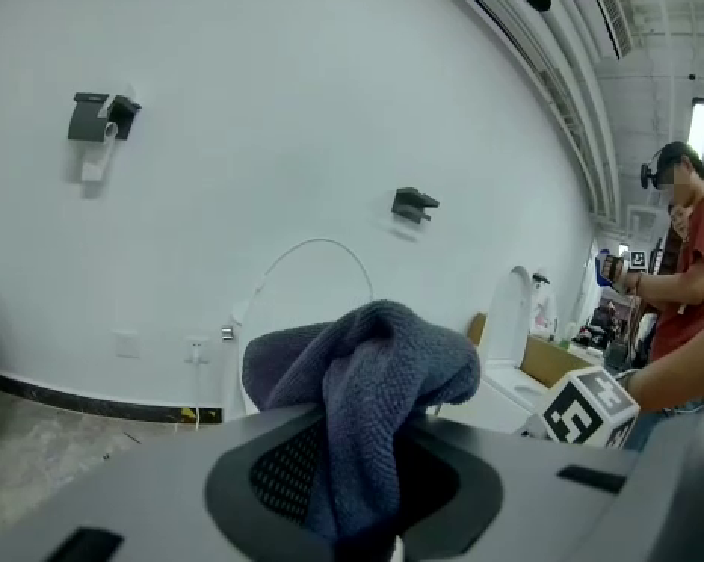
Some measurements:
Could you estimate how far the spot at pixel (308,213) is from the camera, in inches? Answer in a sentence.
The spot at pixel (308,213) sits 30.1 inches from the camera.
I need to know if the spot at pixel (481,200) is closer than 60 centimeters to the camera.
no
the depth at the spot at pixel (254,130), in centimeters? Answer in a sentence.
Seen from the camera, the spot at pixel (254,130) lies at a depth of 61.5 centimeters.
